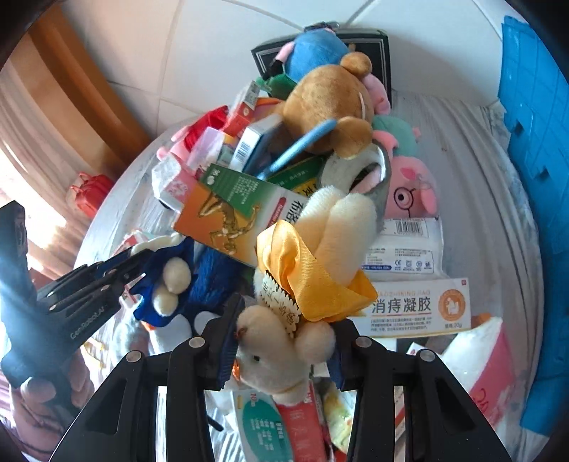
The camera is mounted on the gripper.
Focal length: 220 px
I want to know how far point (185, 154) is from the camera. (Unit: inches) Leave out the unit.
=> 15.3
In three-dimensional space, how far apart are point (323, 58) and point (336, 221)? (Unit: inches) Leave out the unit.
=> 11.4
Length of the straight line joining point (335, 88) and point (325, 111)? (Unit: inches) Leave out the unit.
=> 1.3
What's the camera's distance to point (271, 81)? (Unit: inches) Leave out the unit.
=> 13.1
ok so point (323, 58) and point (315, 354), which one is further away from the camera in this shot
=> point (323, 58)
